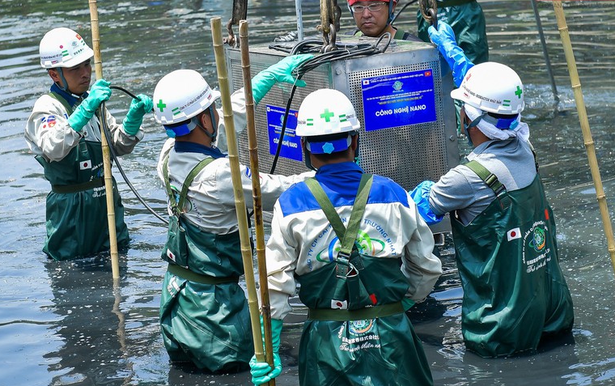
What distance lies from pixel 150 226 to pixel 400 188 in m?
8.35

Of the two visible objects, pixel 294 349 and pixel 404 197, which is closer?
pixel 404 197

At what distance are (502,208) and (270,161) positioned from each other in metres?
3.66

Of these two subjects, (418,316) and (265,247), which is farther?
(418,316)

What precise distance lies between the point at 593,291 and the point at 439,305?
3.58 ft

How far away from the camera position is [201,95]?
1153 cm

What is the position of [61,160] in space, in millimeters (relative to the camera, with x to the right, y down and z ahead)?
(-2027, -267, 15621)

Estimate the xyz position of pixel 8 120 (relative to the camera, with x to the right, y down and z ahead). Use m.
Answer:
(-3.93, -0.95, 24.88)

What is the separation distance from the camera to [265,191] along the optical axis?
11209 millimetres

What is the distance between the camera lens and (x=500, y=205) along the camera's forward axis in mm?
11009

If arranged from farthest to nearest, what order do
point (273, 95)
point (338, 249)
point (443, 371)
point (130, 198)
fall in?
point (130, 198)
point (273, 95)
point (443, 371)
point (338, 249)

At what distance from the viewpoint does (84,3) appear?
39.8 meters

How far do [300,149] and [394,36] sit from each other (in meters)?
2.19

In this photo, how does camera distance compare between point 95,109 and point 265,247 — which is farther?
point 95,109

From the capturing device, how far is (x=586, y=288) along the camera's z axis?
13250mm

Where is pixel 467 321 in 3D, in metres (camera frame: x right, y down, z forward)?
(0.97, 0.78, 11.52)

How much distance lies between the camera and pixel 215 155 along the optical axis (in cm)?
1183

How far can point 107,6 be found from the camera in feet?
127

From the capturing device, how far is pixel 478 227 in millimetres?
11157

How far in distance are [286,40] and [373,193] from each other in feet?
17.1

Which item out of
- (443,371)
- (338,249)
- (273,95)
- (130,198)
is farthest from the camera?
(130,198)

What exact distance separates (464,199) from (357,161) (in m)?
0.91

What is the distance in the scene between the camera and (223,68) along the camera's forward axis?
8602 millimetres
